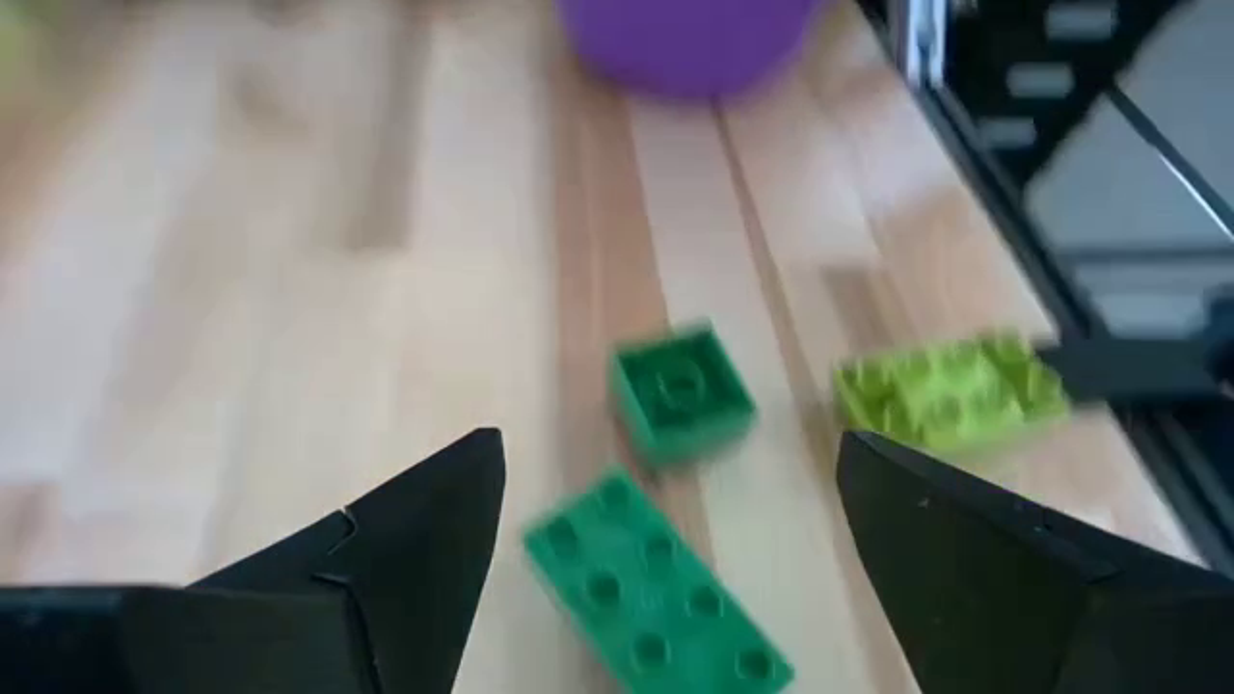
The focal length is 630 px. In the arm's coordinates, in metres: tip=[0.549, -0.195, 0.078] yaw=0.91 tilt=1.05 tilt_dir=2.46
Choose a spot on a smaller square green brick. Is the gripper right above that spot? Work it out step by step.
Smaller square green brick: pixel (679, 392)
Where the gripper would land: (658, 566)
Gap right in the image ≈ 0.008 m
Gap up in the image ≈ 0.050 m
Image right, in the arm's axes = (cos(yaw), sin(yaw)) = (cos(0.91), sin(0.91)) = (0.614, 0.790)
Image up, in the arm's axes = (-sin(yaw), cos(yaw)) = (-0.790, 0.614)
Move = gap right * image right + gap up * image up = 0.008 * (0.614, 0.790) + 0.050 * (-0.790, 0.614) = (-0.035, 0.037) m
Goal = tip + move = (0.549, -0.195) + (-0.035, 0.037) = (0.514, -0.158) m
Distance to move = sqrt((-0.035)^2 + 0.037^2) = 0.051 m
Lined up (within 0.02 m)? 0.051 >= 0.02, so no
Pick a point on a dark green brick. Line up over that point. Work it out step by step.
Dark green brick: pixel (652, 590)
Where the gripper would land: (658, 566)
Gap right in the image ≈ -0.001 m
Gap up in the image ≈ -0.005 m
Image right, in the arm's axes = (cos(yaw), sin(yaw)) = (cos(0.91), sin(0.91)) = (0.614, 0.790)
Image up, in the arm's axes = (-sin(yaw), cos(yaw)) = (-0.790, 0.614)
Move = gap right * image right + gap up * image up = -0.001 * (0.614, 0.790) + (-0.005) * (-0.790, 0.614) = (0.003, -0.004) m
Goal = tip + move = (0.549, -0.195) + (0.003, -0.004) = (0.552, -0.199) m
Distance to move = sqrt(0.003^2 + (-0.004)^2) = 0.005 m
Lined up before the move (within 0.02 m)? 0.005 < 0.02, so yes
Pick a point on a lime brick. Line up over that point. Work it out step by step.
Lime brick: pixel (949, 386)
Where the gripper would land: (658, 566)
Gap right in the image ≈ 0.089 m
Gap up in the image ≈ 0.055 m
Image right, in the arm's axes = (cos(yaw), sin(yaw)) = (cos(0.91), sin(0.91)) = (0.614, 0.790)
Image up, in the arm's axes = (-sin(yaw), cos(yaw)) = (-0.790, 0.614)
Move = gap right * image right + gap up * image up = 0.089 * (0.614, 0.790) + 0.055 * (-0.790, 0.614) = (0.011, 0.104) m
Goal = tip + move = (0.549, -0.195) + (0.011, 0.104) = (0.560, -0.091) m
Distance to move = sqrt(0.011^2 + 0.104^2) = 0.105 m
Lined up before the move (within 0.02 m)? 0.105 >= 0.02, so no
